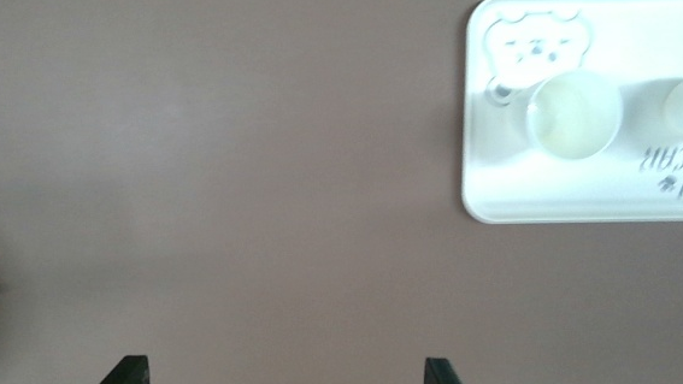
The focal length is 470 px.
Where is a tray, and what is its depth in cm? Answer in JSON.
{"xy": [629, 35], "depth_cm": 44.6}
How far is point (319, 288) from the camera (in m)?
0.513
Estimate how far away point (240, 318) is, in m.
0.524
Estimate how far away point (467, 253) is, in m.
0.496
